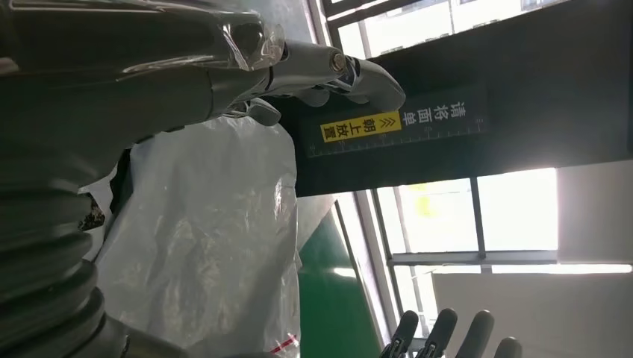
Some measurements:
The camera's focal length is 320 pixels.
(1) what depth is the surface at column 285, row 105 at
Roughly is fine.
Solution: Roughly 344 mm from the viewpoint.
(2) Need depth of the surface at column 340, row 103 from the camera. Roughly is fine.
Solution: It's 318 mm away.
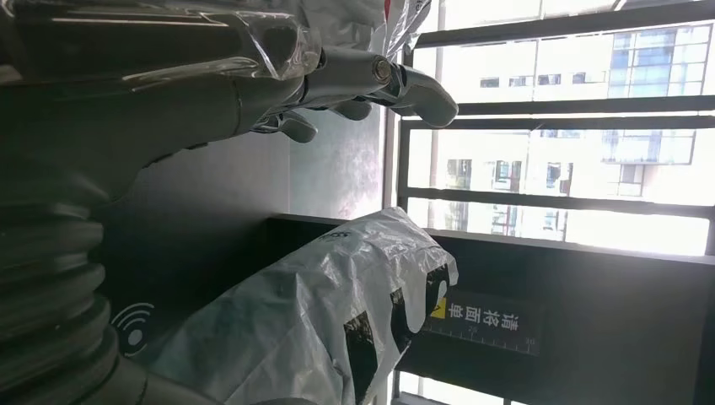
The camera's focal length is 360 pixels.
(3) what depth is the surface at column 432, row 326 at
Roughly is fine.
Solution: Roughly 308 mm from the viewpoint.
